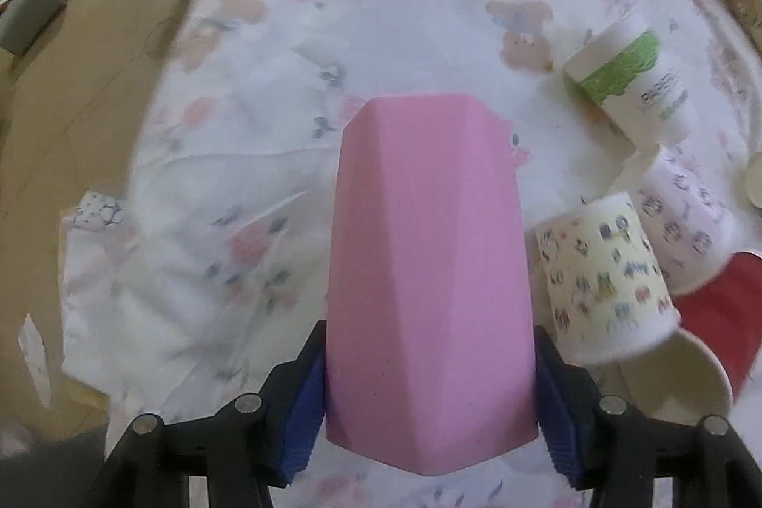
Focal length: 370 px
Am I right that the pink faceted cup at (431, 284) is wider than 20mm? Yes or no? Yes
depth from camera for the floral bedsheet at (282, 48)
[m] Roughly 0.176m
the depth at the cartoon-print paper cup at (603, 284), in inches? Roughly 6.0in
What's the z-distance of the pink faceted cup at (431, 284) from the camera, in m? Roughly 0.086m
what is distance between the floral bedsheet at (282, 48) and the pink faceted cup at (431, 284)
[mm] Roughly 168mm
